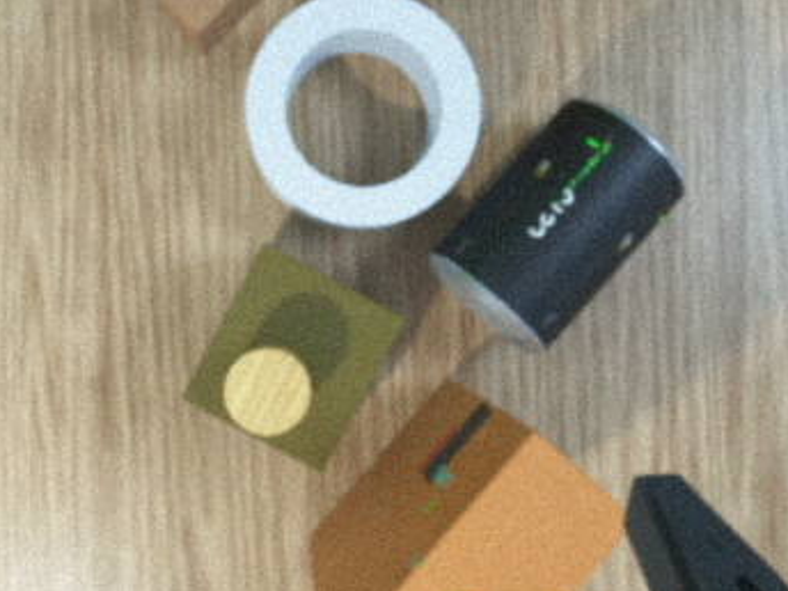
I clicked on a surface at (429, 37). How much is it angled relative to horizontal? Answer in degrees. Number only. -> 1
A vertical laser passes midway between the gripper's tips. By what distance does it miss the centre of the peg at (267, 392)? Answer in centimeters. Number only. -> 2.4
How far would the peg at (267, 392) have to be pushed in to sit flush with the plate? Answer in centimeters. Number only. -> 2.7
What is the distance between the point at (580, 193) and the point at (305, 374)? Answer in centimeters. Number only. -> 15.1
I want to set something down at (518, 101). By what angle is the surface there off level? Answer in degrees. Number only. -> 0
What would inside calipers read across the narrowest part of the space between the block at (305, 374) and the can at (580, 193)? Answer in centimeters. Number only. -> 2.9
